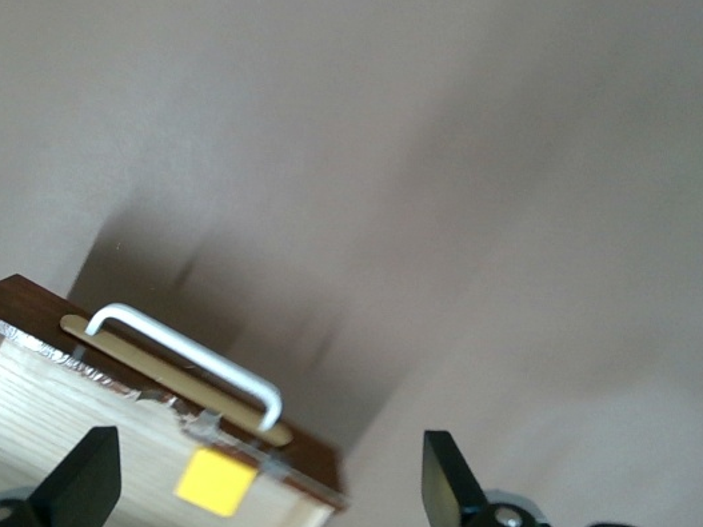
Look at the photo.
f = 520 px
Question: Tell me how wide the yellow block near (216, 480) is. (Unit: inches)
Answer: 2.1 in.

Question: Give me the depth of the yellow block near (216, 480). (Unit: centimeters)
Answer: 41.8 cm.

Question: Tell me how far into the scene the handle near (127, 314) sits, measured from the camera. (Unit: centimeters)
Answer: 40.6 cm.

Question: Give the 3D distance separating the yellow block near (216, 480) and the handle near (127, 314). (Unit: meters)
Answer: 0.154 m.

